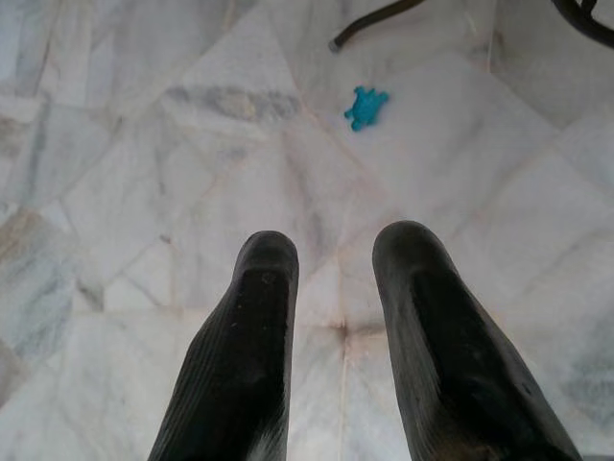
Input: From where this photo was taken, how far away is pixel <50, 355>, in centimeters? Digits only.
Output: 94.0
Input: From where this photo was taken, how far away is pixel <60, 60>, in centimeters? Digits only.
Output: 118.6
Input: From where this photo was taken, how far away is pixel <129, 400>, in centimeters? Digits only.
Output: 84.2
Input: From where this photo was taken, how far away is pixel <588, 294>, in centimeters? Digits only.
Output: 58.6
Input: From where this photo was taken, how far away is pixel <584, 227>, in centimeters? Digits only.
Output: 60.6
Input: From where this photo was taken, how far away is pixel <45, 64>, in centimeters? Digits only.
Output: 120.6
